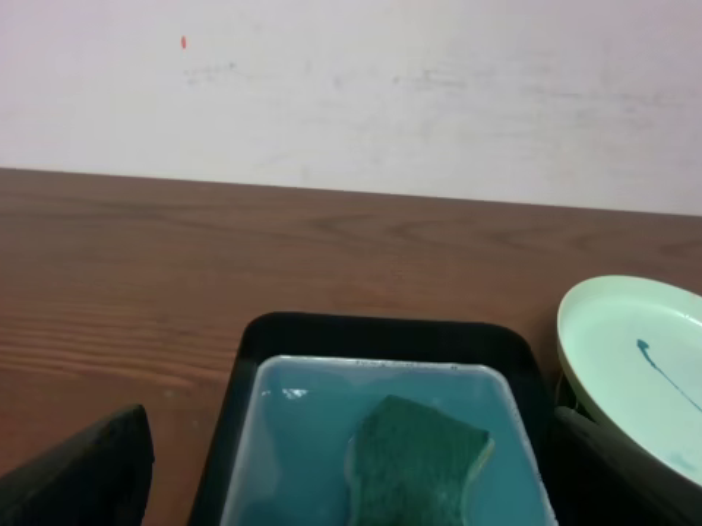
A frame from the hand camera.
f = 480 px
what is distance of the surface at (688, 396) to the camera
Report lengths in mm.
Approximately 322 millimeters.
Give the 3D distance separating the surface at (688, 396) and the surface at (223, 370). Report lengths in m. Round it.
~0.32 meters
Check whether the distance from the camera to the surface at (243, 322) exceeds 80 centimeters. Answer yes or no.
no
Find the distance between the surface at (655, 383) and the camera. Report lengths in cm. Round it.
Its depth is about 33 centimeters.
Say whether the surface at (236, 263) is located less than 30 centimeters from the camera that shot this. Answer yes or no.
no
